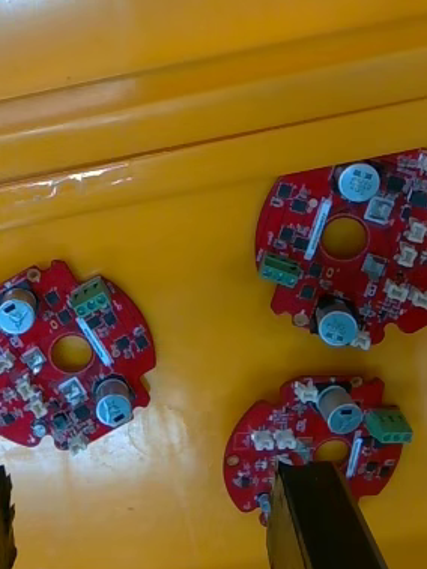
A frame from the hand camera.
How distant is the yellow plastic bin located at (182, 249) from the spot at (56, 21)? Roughly is fine. Reply in plain English.
The distance separating the spot at (56, 21) and the yellow plastic bin located at (182, 249) is roughly 11 cm.
Is the camera more than 9 cm away from the spot at (373, 48)? Write 1 for yes and 0 for no.
1
Which is closer to where the photo was taken from, the spot at (56, 21) or the yellow plastic bin located at (182, 249)? Reply in plain English.
In the comparison between the spot at (56, 21) and the yellow plastic bin located at (182, 249), the closer to the camera is the spot at (56, 21).
Relative to the spot at (379, 281), how far back does the spot at (384, 502) sit? Roughly is fine. Reply in plain English.
The range offset of the spot at (384, 502) beyond the spot at (379, 281) is 7 cm.
Need depth of the spot at (26, 123) from the camera. Roughly is fine. Reply in plain English.
The camera sees the spot at (26, 123) at a depth of 19 cm.
Looking at this photo, what's the depth of the spot at (277, 167)? Roughly is fine. Reply in plain English.
From the viewpoint of this photo, the spot at (277, 167) is 19 cm away.
Would the spot at (81, 521) be more than 20 cm from the camera in this shot? Write 1 for yes and 0 for no.
1
